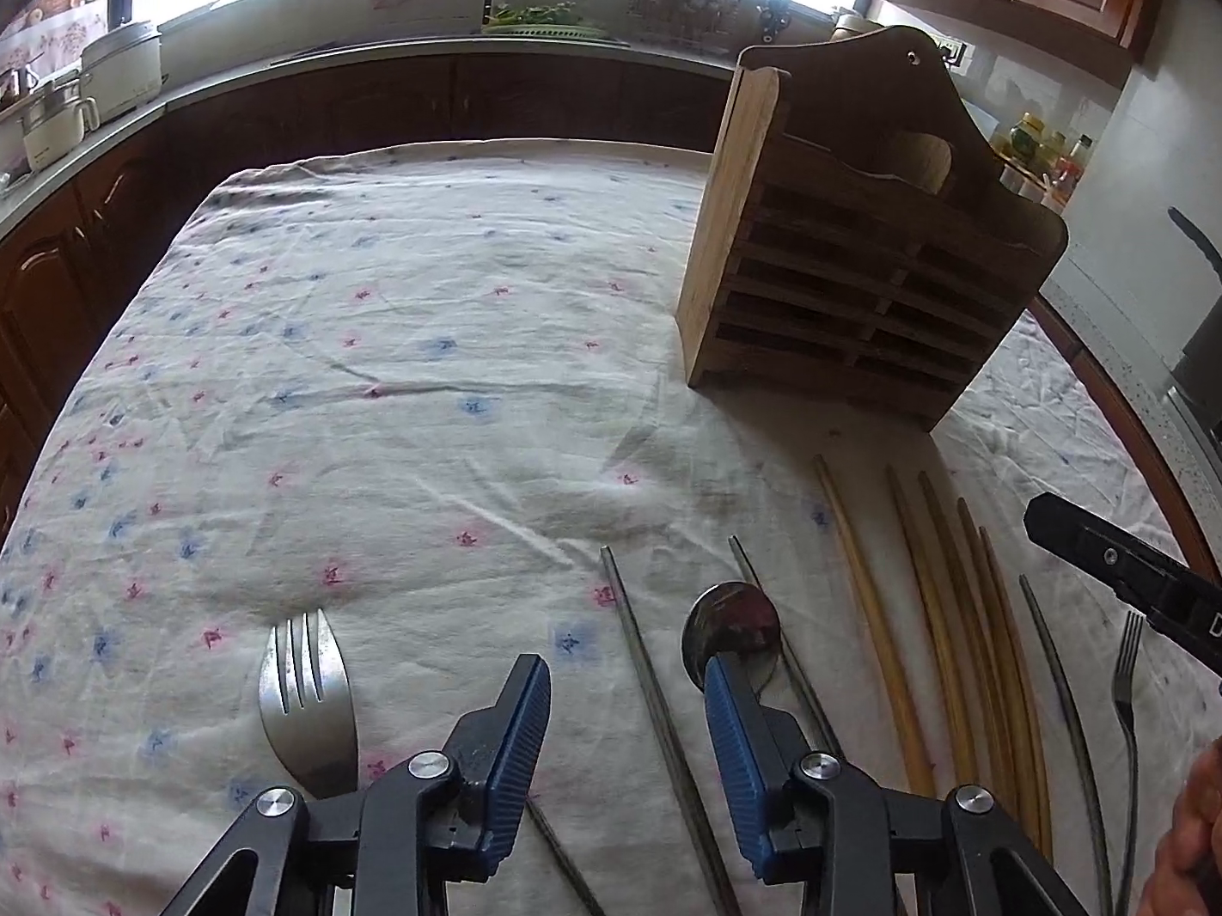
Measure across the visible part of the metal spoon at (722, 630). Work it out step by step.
Real size ≈ 3.0 cm
Edges: (681, 649), (774, 607)
Size in the image = √((774 - 681)² + (649 - 607)²) = 102 px
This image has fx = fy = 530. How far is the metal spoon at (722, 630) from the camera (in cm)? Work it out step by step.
Distance = focal length · real size / size in the image = 530 · 3.0 / 102 = 15.6 cm
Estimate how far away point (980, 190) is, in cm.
17.1
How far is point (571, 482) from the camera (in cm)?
18.2
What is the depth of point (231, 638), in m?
0.129
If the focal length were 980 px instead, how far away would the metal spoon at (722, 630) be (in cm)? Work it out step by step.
Distance = focal length · real size / size in the image = 980 · 3.0 / 102 = 28.8 cm
